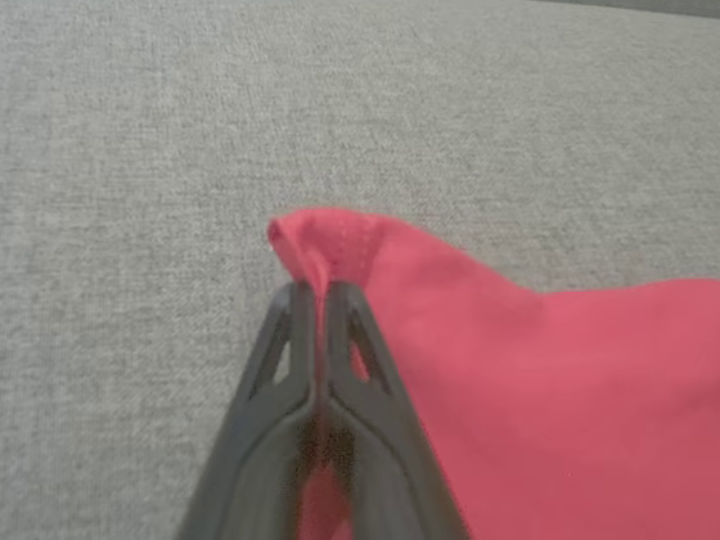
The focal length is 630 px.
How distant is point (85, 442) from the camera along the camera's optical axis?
100 millimetres

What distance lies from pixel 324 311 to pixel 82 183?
71mm

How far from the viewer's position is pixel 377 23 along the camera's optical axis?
204mm

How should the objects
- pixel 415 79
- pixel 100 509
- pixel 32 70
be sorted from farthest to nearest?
1. pixel 415 79
2. pixel 32 70
3. pixel 100 509

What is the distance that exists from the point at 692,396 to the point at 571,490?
1.38 inches

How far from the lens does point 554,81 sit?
0.653 ft

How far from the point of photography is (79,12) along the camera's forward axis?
17.3 centimetres

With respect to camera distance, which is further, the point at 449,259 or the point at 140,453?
the point at 449,259

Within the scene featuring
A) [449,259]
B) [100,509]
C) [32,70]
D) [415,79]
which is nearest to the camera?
[100,509]

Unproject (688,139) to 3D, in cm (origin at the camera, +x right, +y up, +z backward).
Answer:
(9.8, 3.9, -19.2)

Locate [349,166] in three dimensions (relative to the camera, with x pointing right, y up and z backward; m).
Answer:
(-0.003, 0.025, -0.152)

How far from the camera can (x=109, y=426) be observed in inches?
4.05

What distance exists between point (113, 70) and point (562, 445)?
0.453ft

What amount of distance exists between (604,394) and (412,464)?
68mm

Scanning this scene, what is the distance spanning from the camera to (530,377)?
123 mm

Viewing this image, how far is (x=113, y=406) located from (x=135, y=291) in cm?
2.4

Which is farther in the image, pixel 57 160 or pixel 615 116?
pixel 615 116

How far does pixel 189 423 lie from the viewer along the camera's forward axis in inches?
4.17

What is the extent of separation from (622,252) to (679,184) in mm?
38

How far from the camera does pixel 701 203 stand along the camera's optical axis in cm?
17.2

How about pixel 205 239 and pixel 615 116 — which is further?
pixel 615 116

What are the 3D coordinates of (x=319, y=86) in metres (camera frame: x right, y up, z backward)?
(-0.011, 0.051, -0.172)

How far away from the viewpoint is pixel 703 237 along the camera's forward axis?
0.16 meters
